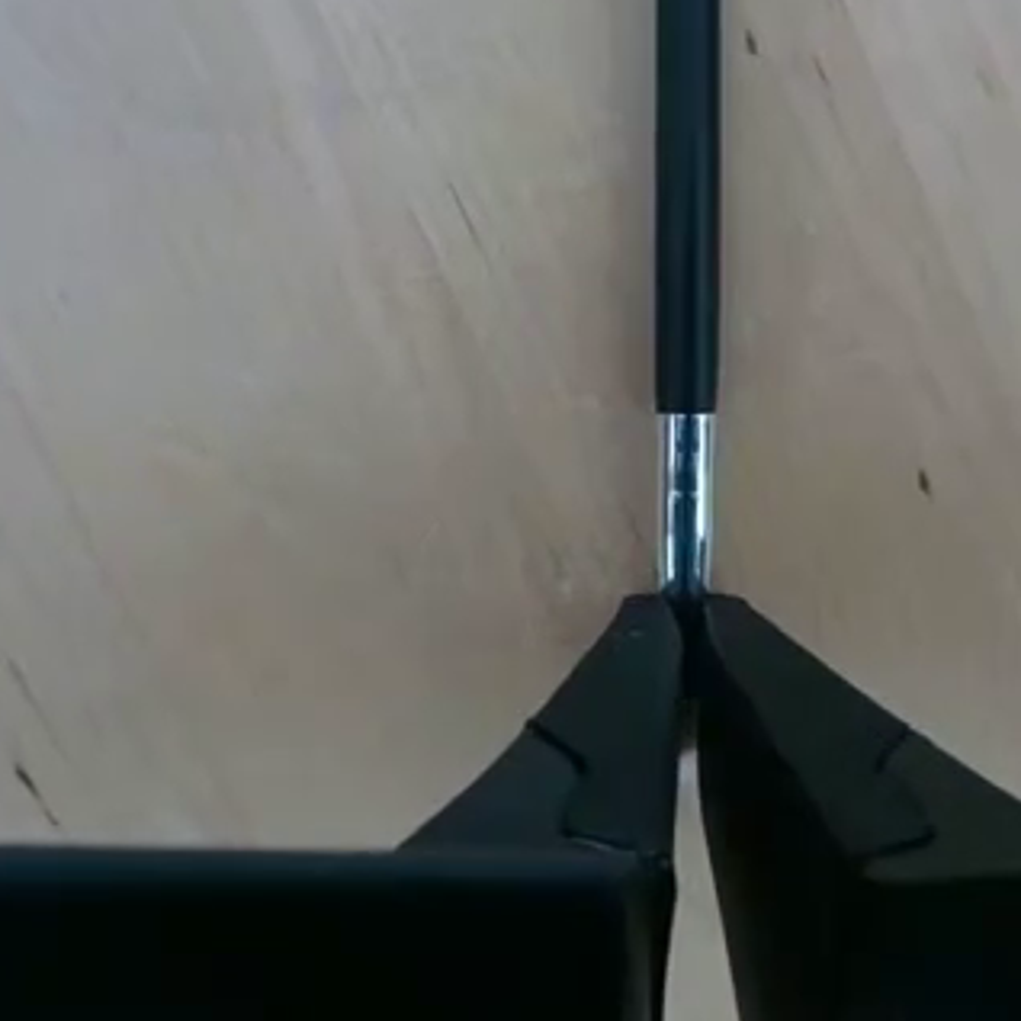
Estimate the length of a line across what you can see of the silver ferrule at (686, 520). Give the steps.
Physical size: about 1.5 cm
Edges: (684, 592), (689, 415)
Size in the image = sqrt((689 - 684)^2 + (592 - 415)^2) = 177 px
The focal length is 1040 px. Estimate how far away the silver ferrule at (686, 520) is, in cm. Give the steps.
Depth = focal length * physical size / size in the image = 1040 * 1.5 / 177 = 8.8 cm
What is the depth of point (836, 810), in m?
0.06
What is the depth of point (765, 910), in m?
0.07
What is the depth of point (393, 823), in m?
0.09
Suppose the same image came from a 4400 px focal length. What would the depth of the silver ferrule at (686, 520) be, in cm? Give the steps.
Depth = focal length * physical size / size in the image = 4400 * 1.5 / 177 = 37.3 cm
